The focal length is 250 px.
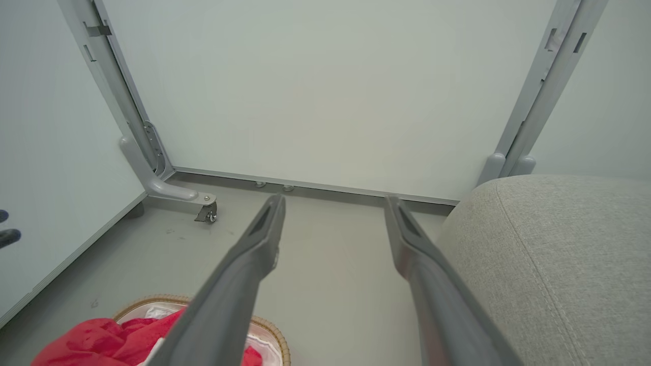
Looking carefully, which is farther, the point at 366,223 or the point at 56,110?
the point at 366,223

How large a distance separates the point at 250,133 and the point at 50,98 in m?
0.406

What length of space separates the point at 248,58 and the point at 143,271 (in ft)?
1.870

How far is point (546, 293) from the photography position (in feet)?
0.708

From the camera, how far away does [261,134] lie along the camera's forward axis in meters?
0.680

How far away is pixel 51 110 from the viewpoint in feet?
1.516

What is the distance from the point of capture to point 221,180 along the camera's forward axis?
35.23 inches

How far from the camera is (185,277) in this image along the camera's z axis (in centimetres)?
58.7

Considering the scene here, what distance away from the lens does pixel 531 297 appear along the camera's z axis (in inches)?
8.75

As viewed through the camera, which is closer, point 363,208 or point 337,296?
point 337,296

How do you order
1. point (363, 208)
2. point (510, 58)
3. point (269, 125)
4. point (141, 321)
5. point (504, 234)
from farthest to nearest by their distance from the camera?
1. point (363, 208)
2. point (269, 125)
3. point (510, 58)
4. point (141, 321)
5. point (504, 234)

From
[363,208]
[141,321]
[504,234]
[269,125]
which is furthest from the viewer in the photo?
[363,208]

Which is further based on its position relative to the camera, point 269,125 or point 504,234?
point 269,125

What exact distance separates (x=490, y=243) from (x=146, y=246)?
2.544 feet

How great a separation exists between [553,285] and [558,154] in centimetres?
48.8

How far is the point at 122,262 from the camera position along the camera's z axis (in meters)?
0.619

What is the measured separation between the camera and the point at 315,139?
2.145 feet

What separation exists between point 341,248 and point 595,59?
648mm

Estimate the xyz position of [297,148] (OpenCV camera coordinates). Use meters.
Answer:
(-0.077, -0.092, 0.683)

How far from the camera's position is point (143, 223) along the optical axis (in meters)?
0.726

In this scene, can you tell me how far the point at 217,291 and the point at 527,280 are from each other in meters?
0.286

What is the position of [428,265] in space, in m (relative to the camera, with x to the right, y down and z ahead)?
(0.030, 0.024, 0.074)

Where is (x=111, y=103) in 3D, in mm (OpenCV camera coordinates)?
(-513, -190, 578)
